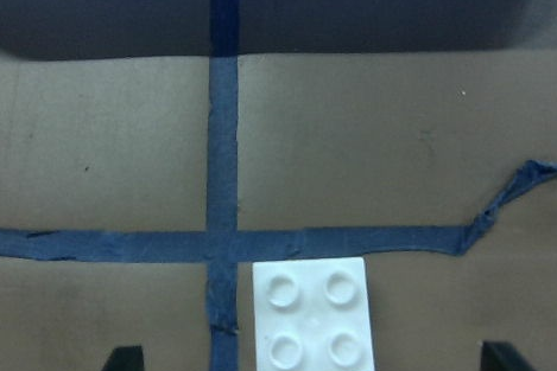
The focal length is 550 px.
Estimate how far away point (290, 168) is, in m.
0.185
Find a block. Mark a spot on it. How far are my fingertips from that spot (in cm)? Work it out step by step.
Where the fingertips would meet: at (309, 357), depth ≈ 16.0 cm
Block: at (309, 301), depth ≈ 15.6 cm
Ahead = object depth − fingertip depth = 15.6 − 16.0 = -0.4 cm
Right of the fingertips ≈ 0.0 cm
Down from the fingertips ≈ -1.7 cm
Straight-line distance = √(ahead² + right² + down²) = √((-0.4)² + 0.0² + (-1.7)²) = 1.7 cm
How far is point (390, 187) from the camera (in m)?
0.182
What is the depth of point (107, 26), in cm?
19.8
